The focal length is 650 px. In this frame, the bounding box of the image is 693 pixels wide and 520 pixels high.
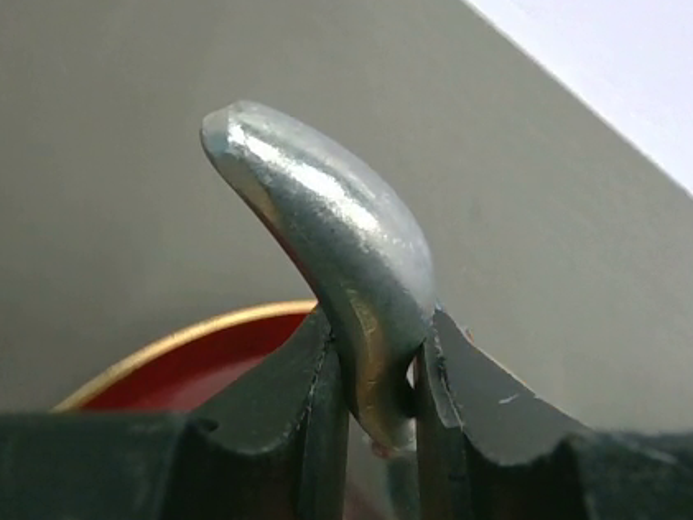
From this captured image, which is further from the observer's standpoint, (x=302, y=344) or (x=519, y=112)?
(x=519, y=112)

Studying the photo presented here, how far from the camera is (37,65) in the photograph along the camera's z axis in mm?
231

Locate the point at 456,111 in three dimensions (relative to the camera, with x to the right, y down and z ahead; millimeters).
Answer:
(70, -95, 400)

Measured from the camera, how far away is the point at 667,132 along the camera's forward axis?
558mm

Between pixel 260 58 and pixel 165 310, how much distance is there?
0.14m

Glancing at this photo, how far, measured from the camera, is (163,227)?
0.773 ft

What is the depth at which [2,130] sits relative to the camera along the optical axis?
213 mm

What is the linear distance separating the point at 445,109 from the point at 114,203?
0.23 m

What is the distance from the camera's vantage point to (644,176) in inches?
21.76

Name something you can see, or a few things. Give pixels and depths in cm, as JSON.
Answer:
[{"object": "metal spatula", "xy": [338, 224], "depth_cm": 9.3}]

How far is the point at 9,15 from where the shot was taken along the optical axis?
23.2cm

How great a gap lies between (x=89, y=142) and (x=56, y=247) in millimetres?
44

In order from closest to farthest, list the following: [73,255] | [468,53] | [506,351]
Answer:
[73,255]
[506,351]
[468,53]

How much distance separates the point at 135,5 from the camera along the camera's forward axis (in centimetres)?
27.2

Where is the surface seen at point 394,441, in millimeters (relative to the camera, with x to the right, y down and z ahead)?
(9, 35, 127)

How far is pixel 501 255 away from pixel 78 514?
0.34m

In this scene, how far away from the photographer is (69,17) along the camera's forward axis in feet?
0.81
